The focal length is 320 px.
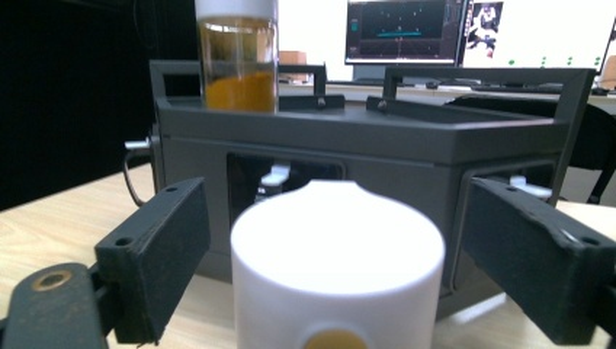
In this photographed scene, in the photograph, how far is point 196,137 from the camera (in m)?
0.22

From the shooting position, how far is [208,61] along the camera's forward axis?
0.22 m

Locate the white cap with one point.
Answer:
(336, 255)

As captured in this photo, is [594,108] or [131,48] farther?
[131,48]

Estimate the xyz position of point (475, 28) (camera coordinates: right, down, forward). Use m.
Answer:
(0.845, -0.735, 1.563)

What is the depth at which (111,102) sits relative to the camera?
139.4 cm

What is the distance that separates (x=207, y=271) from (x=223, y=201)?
2.74 inches

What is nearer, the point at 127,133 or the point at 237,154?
the point at 237,154

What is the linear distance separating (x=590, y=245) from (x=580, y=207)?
0.54 meters

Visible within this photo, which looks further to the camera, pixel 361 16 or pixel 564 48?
pixel 361 16

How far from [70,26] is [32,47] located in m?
0.17

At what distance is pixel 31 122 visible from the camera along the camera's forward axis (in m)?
1.12

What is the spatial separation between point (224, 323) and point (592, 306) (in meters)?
0.20

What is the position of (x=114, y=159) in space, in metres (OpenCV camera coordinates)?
(-0.897, -0.076, 1.463)

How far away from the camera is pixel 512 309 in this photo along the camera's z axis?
0.24m

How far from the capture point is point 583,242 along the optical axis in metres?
0.06

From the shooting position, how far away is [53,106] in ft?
3.87

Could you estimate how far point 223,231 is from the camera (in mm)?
229
